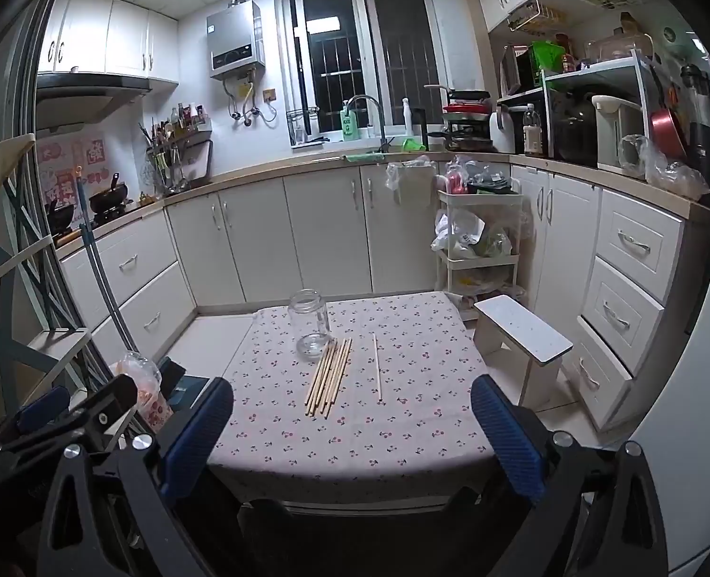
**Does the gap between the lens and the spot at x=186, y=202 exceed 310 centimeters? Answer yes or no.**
no

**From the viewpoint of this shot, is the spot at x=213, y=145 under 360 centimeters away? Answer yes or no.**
yes

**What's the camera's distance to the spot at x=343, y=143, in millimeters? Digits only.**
1712

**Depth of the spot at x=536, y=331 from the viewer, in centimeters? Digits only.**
81.5

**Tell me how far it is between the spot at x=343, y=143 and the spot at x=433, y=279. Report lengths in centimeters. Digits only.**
103.2

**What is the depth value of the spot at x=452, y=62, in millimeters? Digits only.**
1394

